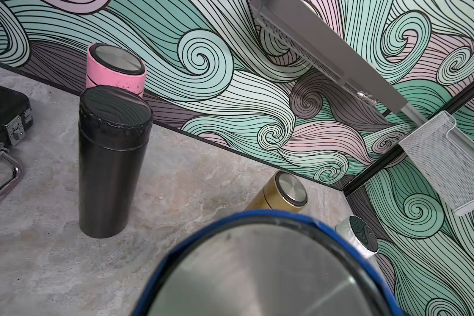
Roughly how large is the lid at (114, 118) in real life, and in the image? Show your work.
Actual size ≈ 6.7 cm
Edge pixels: (110, 149), (119, 88)
Size in pixels = √((119 − 110)² + (149 − 88)²) = 62 px
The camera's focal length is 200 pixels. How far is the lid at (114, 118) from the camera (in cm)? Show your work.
Distance from the camera = focal length × actual size / size in pixels = 200 × 6.7 / 62 = 21.6 cm
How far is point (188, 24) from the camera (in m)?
0.439
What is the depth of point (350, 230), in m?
0.310
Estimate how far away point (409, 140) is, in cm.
70.2
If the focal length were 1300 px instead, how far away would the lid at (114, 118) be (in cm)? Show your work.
Distance from the camera = focal length × actual size / size in pixels = 1300 × 6.7 / 62 = 140.5 cm
